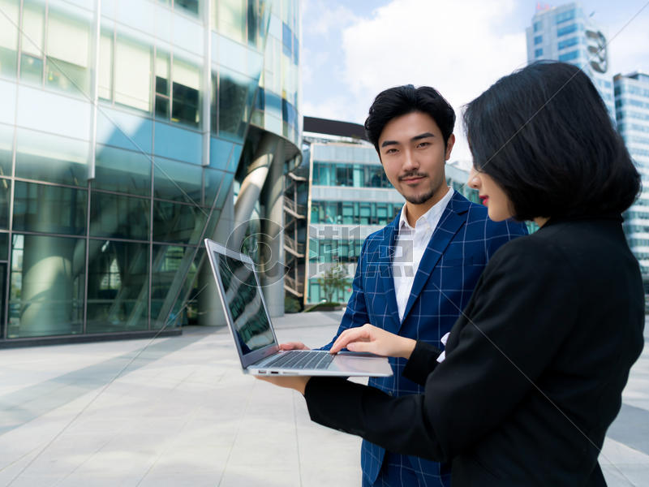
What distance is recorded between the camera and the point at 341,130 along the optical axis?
45253 millimetres

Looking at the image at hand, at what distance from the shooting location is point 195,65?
49.2 ft

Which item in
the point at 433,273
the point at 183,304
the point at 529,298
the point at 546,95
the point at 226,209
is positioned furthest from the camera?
the point at 226,209

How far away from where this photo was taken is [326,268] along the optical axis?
120 ft

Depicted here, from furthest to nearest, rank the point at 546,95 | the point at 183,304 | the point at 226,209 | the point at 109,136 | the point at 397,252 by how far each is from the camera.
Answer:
the point at 226,209
the point at 183,304
the point at 109,136
the point at 397,252
the point at 546,95

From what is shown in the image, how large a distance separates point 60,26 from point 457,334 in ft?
48.7

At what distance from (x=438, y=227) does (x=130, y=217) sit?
13.8 meters

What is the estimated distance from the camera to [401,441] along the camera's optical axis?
2.91 ft

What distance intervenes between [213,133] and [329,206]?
81.0ft

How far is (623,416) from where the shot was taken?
5.29 m

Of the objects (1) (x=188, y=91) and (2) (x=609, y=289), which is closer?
(2) (x=609, y=289)

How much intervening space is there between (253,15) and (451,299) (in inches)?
738

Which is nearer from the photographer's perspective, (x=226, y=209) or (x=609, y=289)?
(x=609, y=289)

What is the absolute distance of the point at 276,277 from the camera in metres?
27.2

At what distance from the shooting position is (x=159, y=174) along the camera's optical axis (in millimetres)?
14212

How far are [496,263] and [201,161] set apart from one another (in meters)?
15.3

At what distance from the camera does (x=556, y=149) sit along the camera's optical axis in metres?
0.88

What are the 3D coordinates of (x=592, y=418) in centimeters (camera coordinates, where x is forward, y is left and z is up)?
(82, -49, -32)

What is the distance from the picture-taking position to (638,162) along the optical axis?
1.06 m

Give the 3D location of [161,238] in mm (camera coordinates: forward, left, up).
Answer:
(14547, 5455, 177)

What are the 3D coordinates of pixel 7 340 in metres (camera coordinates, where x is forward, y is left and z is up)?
(11.29, 8.33, -2.55)

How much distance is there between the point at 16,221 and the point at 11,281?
5.42 ft

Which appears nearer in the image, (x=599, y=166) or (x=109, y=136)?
(x=599, y=166)
